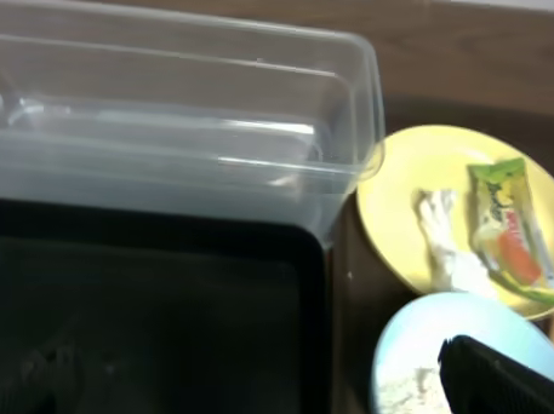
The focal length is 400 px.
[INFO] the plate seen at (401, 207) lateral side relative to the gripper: right
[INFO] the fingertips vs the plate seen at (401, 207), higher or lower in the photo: lower
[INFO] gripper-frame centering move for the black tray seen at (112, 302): 0.10 m to the left, then 0.10 m down
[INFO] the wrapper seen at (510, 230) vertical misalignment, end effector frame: 0.07 m down
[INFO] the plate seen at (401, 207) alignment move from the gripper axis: 0.12 m to the right, then 0.07 m down
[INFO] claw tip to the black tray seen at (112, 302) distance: 0.21 m
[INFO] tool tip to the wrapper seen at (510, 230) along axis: 0.21 m
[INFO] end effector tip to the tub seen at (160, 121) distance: 0.31 m
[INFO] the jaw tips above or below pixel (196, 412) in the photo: above
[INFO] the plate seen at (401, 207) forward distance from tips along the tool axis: 0.23 m
